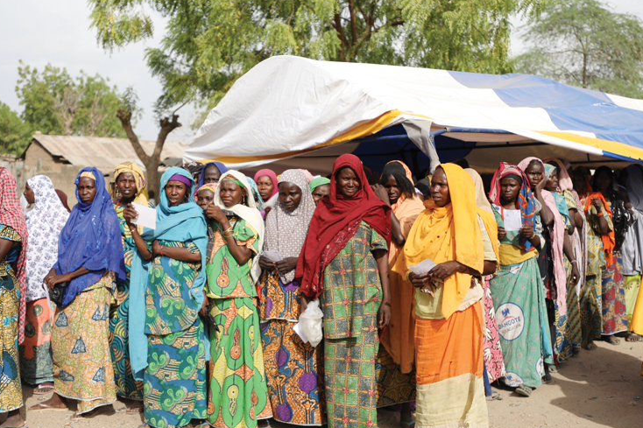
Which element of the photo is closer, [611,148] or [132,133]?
[611,148]

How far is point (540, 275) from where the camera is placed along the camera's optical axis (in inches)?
207

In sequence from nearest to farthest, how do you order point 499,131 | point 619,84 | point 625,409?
point 625,409 < point 499,131 < point 619,84

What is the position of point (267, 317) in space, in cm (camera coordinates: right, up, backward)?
(-36, -69, -429)

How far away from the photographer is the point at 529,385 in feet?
16.9

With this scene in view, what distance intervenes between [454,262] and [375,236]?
21.0 inches

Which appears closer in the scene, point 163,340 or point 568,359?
point 163,340

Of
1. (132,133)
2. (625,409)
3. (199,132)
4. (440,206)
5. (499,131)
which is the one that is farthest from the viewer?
(132,133)

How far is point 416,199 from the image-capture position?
15.4 ft

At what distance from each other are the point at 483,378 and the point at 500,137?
3415mm

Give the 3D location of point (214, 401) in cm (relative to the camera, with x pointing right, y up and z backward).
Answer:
(-72, -126, -429)

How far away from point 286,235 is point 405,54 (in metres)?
9.54

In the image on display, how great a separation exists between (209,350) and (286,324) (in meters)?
0.57

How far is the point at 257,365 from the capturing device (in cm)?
426

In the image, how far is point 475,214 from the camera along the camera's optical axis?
376 cm

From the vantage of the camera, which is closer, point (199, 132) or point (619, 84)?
point (199, 132)

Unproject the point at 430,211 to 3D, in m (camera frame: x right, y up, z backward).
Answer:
(0.67, 0.02, -3.98)

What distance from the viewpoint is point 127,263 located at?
4740mm

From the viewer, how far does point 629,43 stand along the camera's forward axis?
2205 cm

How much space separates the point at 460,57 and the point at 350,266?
379 inches

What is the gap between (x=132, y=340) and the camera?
4332mm

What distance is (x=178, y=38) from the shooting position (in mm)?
12909

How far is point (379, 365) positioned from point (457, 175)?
1443mm
